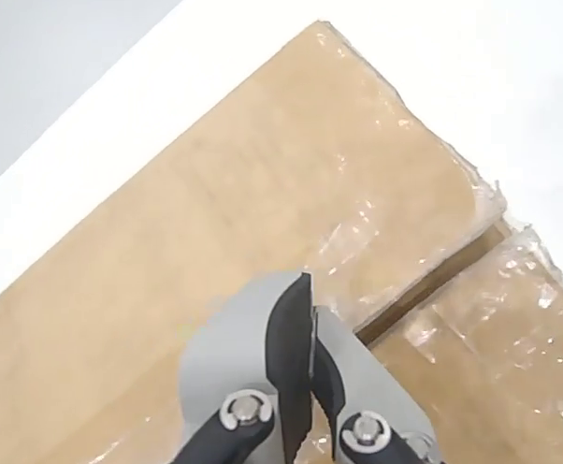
Question: What's the distance to the surface at (420,46) from the camera position? (in m) No need to be exact. Reply in plain English.
Answer: The surface at (420,46) sits 0.39 m from the camera.

Question: Looking at this photo, is the surface at (79,151) or the surface at (458,326) farther from where the picture was taken? Reply in plain English.
Answer: Between the surface at (458,326) and the surface at (79,151), the one that lies farther from the camera is the surface at (79,151).

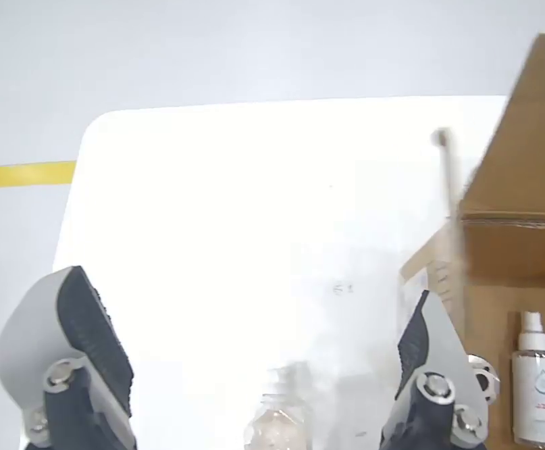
Question: What's the distance to the surface at (157,81) from the camera position? (in m) No need to be exact. Reply in plain English.
Answer: The surface at (157,81) sits 1.43 m from the camera.

Question: Looking at this photo, is the surface at (70,117) or the surface at (476,351) farther from where the picture was taken? Reply in plain English.
Answer: Between the surface at (476,351) and the surface at (70,117), the one that lies farther from the camera is the surface at (70,117).

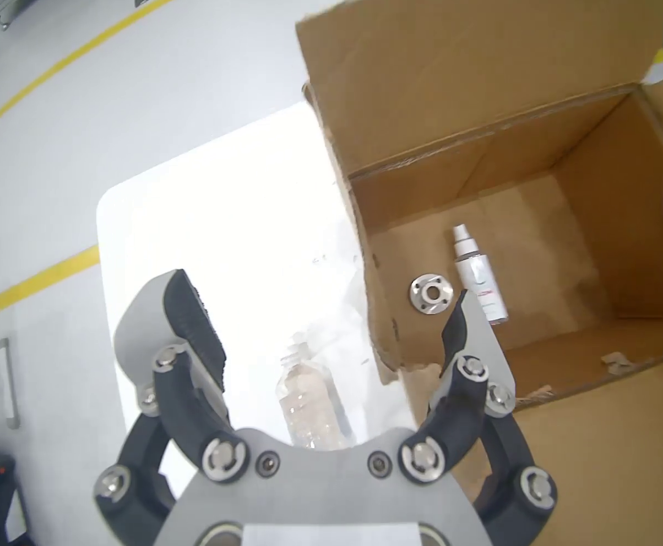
Question: What's the distance to the surface at (496,232) from the camera position? (in m) No need to be exact. Reply in plain English.
Answer: The surface at (496,232) sits 0.38 m from the camera.

Question: Looking at this photo, is the surface at (421,59) or the surface at (536,506) farther from where the picture was taken? Reply in plain English.
Answer: Between the surface at (536,506) and the surface at (421,59), the one that lies farther from the camera is the surface at (421,59).

